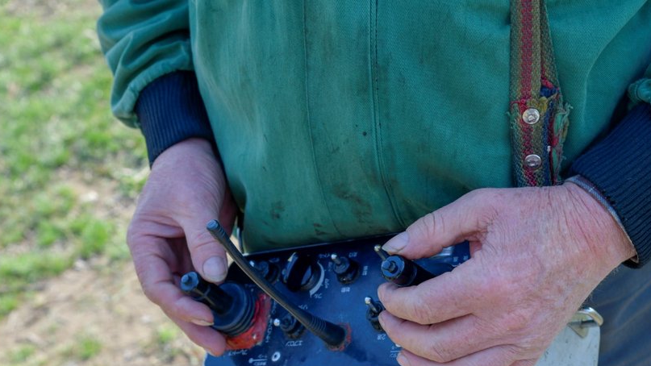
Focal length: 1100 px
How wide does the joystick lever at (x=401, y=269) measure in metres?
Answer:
0.017
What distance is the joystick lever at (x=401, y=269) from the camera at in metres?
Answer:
0.687
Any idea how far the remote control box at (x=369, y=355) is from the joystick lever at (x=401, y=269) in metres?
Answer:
0.079
